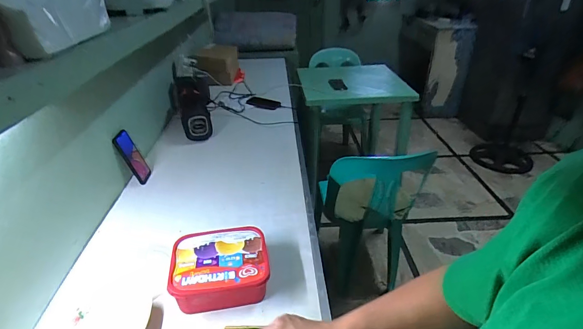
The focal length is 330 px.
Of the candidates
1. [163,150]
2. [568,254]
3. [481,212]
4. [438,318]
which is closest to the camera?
[568,254]

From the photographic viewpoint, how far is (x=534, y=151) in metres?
2.301

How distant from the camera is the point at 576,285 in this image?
7.43 inches

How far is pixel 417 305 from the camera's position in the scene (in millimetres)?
418

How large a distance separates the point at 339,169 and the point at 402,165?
0.204 metres

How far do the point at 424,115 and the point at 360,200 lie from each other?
1.533 metres

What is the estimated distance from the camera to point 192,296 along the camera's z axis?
634mm

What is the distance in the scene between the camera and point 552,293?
0.658 ft

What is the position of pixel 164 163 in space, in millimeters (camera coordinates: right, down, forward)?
(-430, -4, 1131)

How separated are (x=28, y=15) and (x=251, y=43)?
1881 millimetres

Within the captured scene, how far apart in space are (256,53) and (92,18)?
1.735 meters

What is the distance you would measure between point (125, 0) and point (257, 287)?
0.721 meters

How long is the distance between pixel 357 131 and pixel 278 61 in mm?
837

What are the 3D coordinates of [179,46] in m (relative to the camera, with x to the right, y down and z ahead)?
(-0.597, -0.625, 1.780)

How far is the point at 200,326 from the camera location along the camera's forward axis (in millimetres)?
695

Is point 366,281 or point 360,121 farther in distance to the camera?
point 360,121

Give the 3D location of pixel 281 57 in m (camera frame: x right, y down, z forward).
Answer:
(-0.064, -0.684, 2.144)

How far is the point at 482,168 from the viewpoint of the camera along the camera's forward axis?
2214mm

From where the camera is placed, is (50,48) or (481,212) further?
(481,212)

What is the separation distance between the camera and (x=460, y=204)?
1970 millimetres

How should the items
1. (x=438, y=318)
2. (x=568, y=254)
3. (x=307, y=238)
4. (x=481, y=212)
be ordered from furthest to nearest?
(x=481, y=212)
(x=307, y=238)
(x=438, y=318)
(x=568, y=254)

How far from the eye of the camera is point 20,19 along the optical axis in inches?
15.20

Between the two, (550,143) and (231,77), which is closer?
(231,77)
